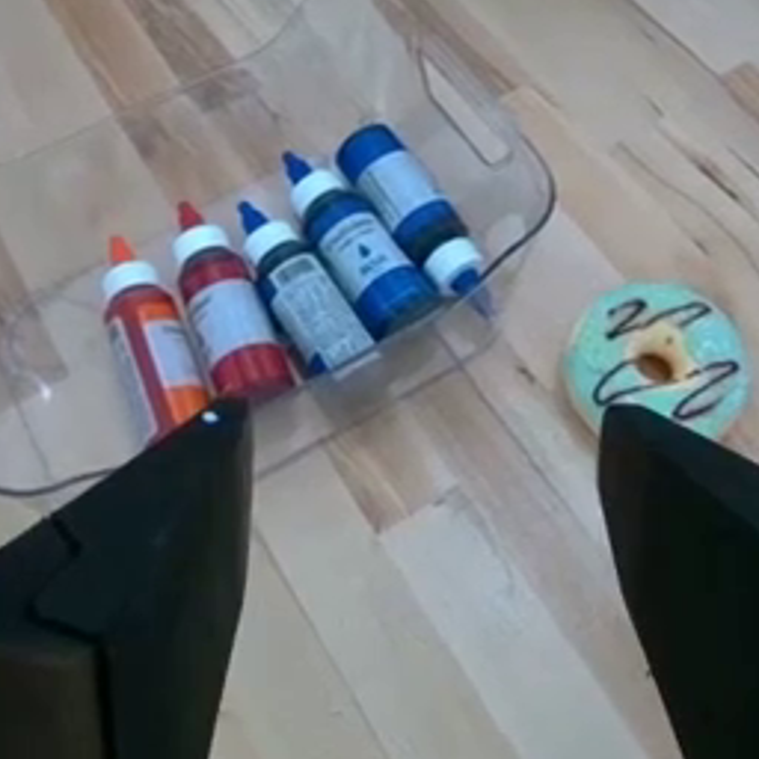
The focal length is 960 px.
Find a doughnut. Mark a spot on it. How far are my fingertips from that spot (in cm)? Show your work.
Where the fingertips would meet: pixel (435, 440), depth ≈ 10.9 cm
Doughnut: pixel (656, 357), depth ≈ 43.8 cm
Ahead = object depth - fingertip depth = 43.8 - 10.9 = 32.9 cm
Right of the fingertips ≈ 13.4 cm
Down from the fingertips ≈ 1.8 cm
Distance = √(ahead² + right² + down²) = √(32.9² + 13.4² + 1.8²) = 35.6 cm
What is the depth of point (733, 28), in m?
0.578
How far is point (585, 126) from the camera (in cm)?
54.6
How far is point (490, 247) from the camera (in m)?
0.483
